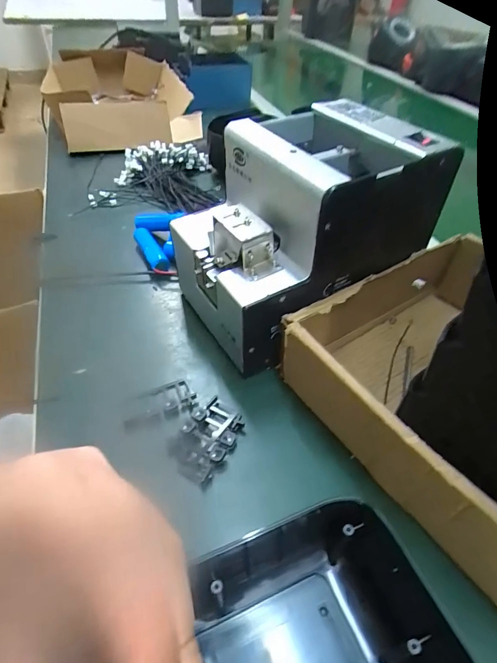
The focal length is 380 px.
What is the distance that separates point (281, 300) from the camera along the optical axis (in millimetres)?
260

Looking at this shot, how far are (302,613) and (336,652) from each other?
0.071 feet

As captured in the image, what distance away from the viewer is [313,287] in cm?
27.3

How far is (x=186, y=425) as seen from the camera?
0.26m

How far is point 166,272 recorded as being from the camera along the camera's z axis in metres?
0.39

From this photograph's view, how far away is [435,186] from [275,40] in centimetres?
162.5

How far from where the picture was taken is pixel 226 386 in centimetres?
29.4

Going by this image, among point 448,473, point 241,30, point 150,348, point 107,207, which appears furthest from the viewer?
point 241,30

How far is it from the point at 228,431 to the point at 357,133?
237 millimetres

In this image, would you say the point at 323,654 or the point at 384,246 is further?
the point at 384,246

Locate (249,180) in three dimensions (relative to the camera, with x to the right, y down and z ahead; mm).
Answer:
(1, -114, 289)

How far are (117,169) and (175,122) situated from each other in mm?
191

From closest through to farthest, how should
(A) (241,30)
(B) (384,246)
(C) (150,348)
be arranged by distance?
(B) (384,246) → (C) (150,348) → (A) (241,30)

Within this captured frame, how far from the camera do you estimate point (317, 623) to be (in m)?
0.19

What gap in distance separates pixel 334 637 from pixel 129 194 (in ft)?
1.66

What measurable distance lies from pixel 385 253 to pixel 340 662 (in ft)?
0.85

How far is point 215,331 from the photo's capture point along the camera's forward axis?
317 mm

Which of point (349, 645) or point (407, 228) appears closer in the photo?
point (349, 645)

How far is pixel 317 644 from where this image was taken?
18.7 cm

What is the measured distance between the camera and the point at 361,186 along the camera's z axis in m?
0.23

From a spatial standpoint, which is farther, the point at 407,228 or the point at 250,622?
the point at 407,228

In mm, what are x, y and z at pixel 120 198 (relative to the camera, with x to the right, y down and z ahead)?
(-167, -173, 496)

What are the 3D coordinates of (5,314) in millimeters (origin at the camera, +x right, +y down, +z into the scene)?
(-388, -27, 610)
